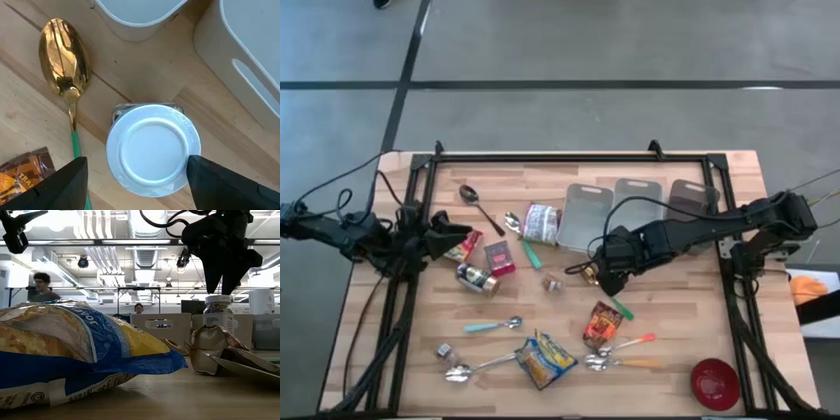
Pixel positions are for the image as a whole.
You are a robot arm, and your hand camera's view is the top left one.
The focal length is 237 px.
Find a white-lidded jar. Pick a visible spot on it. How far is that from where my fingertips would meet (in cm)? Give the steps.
Where the fingertips would meet: at (142, 169), depth: about 10.9 cm
White-lidded jar: at (152, 149), depth: about 10.9 cm
Ahead = object depth - fingertip depth = 10.9 - 10.9 = 0.0 cm
Right of the fingertips: about 0.4 cm
Down from the fingertips: about -0.9 cm
Straight-line distance = sqrt(ahead^2 + right^2 + down^2) = sqrt(0.0^2 + 0.4^2 + (-0.9)^2) = 1.0 cm
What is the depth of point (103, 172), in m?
0.22
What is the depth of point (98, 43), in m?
0.20
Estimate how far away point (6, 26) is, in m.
0.20
